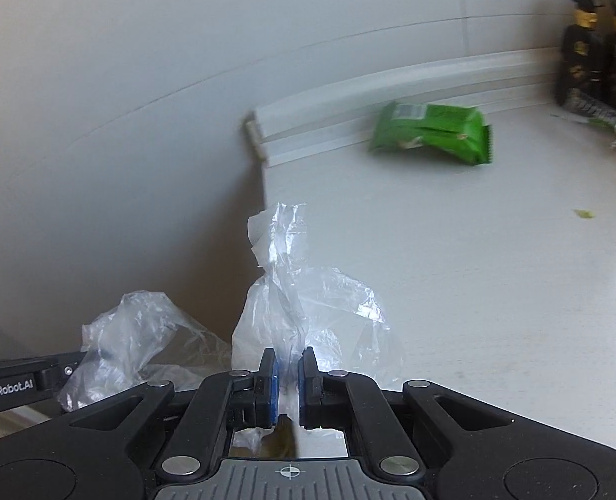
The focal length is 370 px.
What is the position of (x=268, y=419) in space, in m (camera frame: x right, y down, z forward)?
(-0.010, 0.044, 0.090)

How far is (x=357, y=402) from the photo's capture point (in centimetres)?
7.9

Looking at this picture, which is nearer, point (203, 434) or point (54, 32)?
point (203, 434)

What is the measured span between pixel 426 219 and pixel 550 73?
0.278 meters

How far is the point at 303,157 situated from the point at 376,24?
159 millimetres

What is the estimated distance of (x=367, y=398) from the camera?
0.081 metres

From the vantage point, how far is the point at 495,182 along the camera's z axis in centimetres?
29.1

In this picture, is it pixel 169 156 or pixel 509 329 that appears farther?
pixel 169 156

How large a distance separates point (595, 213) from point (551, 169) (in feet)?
0.208

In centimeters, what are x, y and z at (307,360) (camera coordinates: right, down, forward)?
(0.0, 3.4, 11.2)

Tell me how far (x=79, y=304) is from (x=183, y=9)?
469mm

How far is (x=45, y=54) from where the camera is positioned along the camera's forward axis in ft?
0.890

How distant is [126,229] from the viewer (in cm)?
43.8

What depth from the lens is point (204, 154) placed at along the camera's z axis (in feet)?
1.270

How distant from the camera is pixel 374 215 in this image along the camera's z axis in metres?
0.296

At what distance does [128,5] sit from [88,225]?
0.918ft

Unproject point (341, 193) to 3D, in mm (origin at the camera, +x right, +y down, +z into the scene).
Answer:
(29, -49, 323)

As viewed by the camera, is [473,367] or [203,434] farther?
[473,367]

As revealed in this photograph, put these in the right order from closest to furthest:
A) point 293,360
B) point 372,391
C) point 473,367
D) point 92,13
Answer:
point 372,391 → point 293,360 → point 473,367 → point 92,13

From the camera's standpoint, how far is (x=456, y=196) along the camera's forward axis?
0.290 m

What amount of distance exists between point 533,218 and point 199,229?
371 millimetres

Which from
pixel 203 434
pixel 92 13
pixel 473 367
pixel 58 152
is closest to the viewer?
pixel 203 434

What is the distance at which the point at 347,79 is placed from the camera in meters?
0.349
